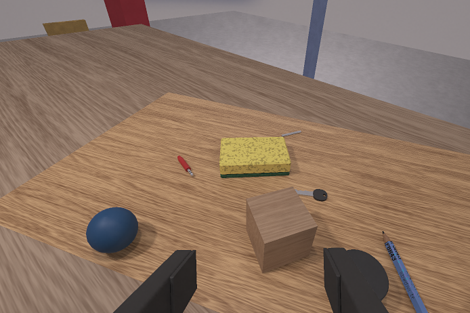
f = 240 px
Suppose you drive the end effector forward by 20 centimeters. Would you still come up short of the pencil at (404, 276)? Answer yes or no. No
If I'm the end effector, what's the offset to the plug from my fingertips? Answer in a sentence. Travel 11.9 centimeters left, 3.5 centimeters up and 21.8 centimeters forward.
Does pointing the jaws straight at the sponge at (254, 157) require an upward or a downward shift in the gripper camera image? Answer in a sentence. Move the hand up.
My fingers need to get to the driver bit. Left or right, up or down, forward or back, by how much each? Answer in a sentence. That's 3.2 centimeters right, 8.4 centimeters up and 30.7 centimeters forward.
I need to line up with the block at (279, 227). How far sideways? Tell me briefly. 1.0 centimeters right, approximately.
